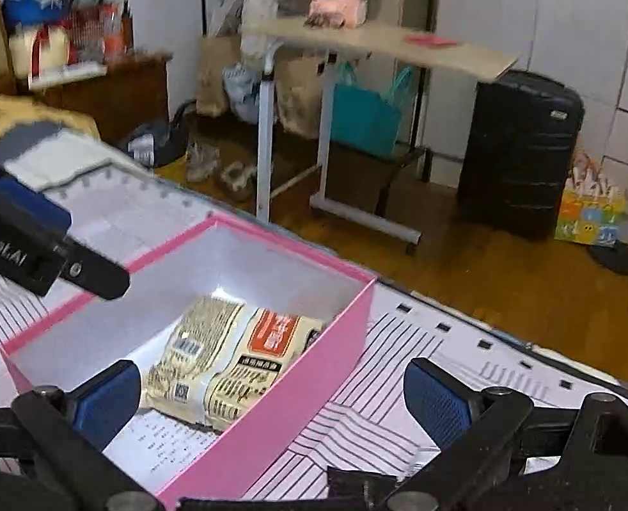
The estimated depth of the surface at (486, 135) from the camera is 146 cm.
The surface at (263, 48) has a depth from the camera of 142 cm.
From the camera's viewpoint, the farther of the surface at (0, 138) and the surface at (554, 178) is the surface at (554, 178).
